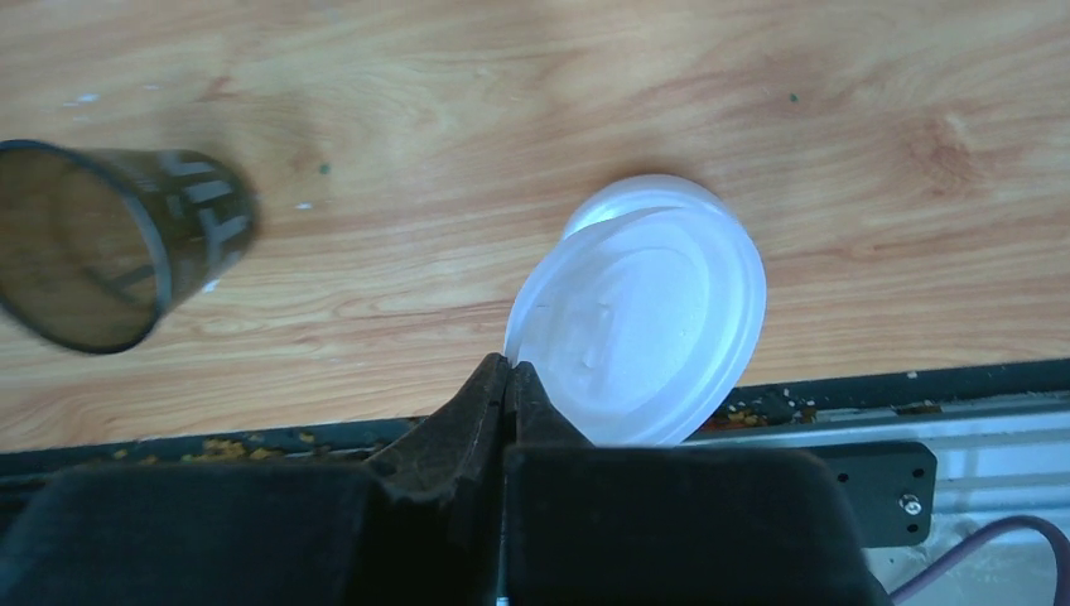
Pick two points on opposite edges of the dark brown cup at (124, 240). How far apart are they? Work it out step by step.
Actual size ≈ 8.4 cm
Endpoints: (117, 351), (130, 150)
Size in the image = √((130 - 117)² + (351 - 150)²) = 201 px
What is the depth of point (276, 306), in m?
0.319
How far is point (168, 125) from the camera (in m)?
0.286
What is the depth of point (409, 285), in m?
0.305
